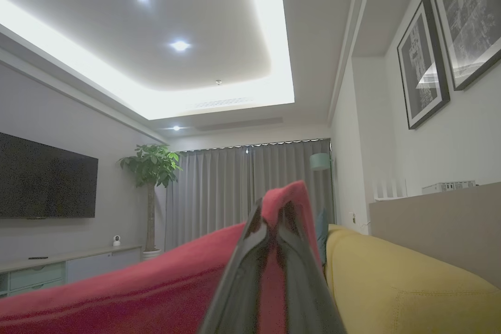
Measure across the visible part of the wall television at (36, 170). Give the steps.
Actual span ≈ 72.0 cm
Opposite edges: (36, 142), (36, 218)
Apparent span = 218 − 142 = 76 px
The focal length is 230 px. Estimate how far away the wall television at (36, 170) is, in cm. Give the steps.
Depth = focal length × actual span ÷ apparent span = 230 × 72.0 ÷ 76 = 217.9 cm
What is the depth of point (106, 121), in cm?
297.6
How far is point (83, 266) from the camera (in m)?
2.172
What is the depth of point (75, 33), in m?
2.082
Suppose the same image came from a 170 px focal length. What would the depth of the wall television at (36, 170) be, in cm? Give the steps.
Depth = focal length × actual span ÷ apparent span = 170 × 72.0 ÷ 76 = 161.1 cm
